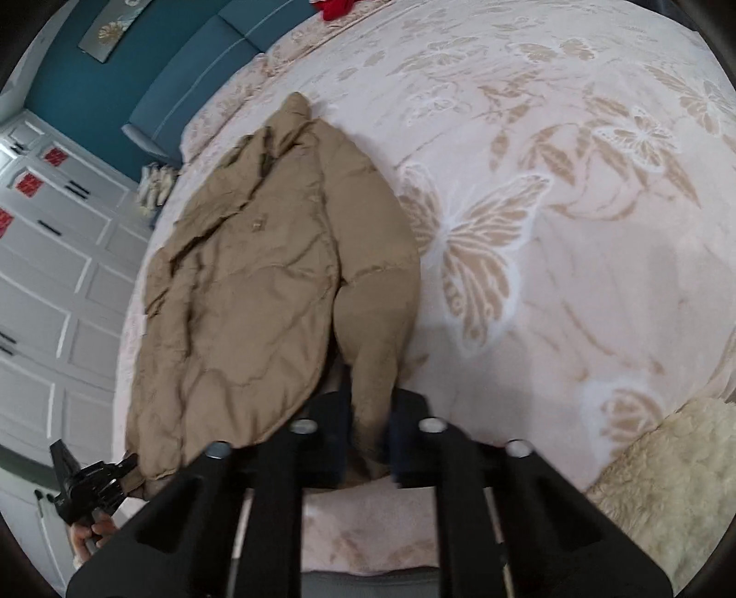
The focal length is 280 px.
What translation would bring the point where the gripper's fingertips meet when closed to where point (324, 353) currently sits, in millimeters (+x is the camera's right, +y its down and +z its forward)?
(-25, -6, 24)

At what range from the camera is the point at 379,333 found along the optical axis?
119 mm

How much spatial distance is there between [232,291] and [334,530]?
0.214 meters

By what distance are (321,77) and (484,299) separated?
2.073 feet

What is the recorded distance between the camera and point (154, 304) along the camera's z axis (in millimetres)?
373

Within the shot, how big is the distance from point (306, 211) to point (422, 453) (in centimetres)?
21.4

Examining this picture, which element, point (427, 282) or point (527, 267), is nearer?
point (527, 267)

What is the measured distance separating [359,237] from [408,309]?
0.063m

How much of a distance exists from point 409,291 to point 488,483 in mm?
89

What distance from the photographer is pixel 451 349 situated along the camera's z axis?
12.5cm

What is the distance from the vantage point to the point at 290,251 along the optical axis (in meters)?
0.219

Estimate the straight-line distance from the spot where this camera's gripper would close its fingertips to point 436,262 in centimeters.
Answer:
6.9

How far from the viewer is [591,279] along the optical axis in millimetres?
96

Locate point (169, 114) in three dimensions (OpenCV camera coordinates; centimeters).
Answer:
(-124.6, -115.4, 115.4)

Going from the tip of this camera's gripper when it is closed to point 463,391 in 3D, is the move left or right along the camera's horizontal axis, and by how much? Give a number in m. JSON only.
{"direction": "right", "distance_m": 0.041}

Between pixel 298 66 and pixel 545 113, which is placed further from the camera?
pixel 298 66

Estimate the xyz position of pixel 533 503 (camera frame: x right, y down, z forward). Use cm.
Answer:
(3.8, 4.7, 4.3)

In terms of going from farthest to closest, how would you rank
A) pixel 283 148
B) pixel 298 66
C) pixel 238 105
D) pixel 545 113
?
pixel 238 105 → pixel 298 66 → pixel 283 148 → pixel 545 113

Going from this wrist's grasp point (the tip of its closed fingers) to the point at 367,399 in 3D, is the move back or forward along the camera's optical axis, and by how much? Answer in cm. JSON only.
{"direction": "back", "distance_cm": 3.5}

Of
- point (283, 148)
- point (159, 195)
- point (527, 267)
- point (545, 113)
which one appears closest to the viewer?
point (527, 267)

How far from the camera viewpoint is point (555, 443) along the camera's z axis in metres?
0.084

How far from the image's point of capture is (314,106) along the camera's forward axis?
1.289ft

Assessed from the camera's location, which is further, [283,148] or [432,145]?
[283,148]

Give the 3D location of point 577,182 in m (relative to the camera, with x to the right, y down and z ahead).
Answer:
(0.114, -0.063, 0.113)

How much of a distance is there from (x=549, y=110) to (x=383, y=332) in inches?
7.78

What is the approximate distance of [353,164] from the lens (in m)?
0.207

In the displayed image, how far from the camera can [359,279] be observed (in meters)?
0.149
